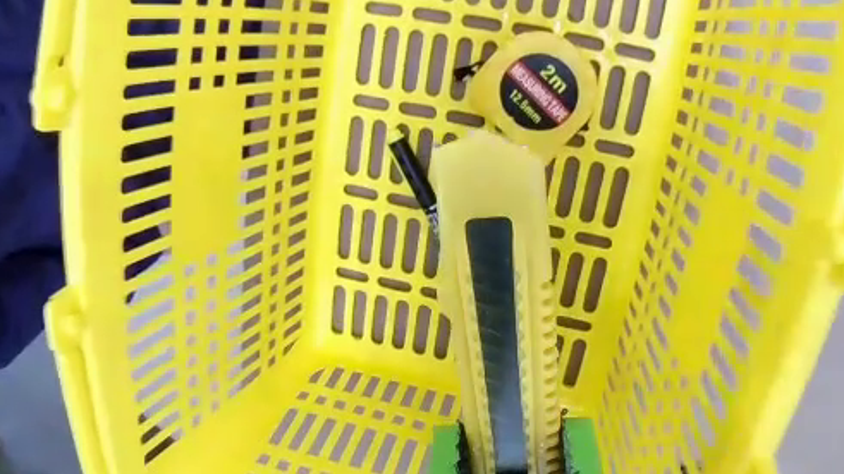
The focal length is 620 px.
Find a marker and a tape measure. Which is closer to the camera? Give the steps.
Marker: pixel (411, 169), depth ≈ 34.3 cm
Tape measure: pixel (533, 88), depth ≈ 30.2 cm
Depths: 30.2 < 34.3
Answer: tape measure
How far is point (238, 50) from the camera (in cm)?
24.9
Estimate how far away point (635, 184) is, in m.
0.333
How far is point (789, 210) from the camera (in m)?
0.173
